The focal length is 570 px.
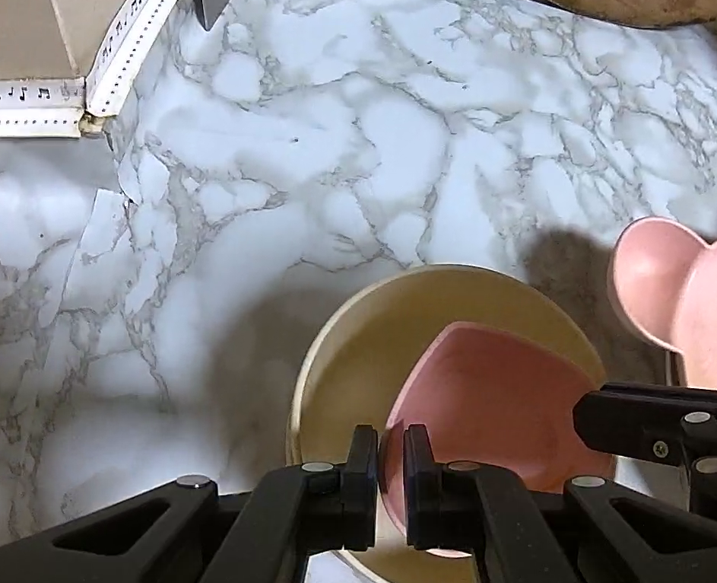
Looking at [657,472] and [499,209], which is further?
[499,209]

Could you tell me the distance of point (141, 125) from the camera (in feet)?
1.03

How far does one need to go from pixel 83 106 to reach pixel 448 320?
21.1 cm

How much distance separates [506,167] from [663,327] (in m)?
0.14

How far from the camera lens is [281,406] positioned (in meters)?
0.27

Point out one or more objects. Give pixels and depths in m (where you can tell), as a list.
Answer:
- small pink bowl (490,404): 0.178 m
- wider cream bowl (434,313)

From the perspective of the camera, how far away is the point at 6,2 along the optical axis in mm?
197

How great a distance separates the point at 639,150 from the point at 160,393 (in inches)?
14.22

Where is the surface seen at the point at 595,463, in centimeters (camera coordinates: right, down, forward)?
(8.0, 5.8, 17.6)

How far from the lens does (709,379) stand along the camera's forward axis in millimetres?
271

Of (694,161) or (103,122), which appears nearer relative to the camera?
(103,122)

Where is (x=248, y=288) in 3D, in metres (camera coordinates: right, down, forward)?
(-0.057, -0.002, 0.291)

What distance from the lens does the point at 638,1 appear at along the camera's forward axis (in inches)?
16.61

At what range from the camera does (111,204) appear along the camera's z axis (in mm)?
301

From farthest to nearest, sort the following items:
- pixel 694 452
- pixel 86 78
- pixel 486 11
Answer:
pixel 486 11 > pixel 86 78 > pixel 694 452

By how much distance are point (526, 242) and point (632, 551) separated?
276 mm

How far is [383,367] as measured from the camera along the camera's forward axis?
201mm

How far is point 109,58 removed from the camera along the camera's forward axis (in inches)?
10.60
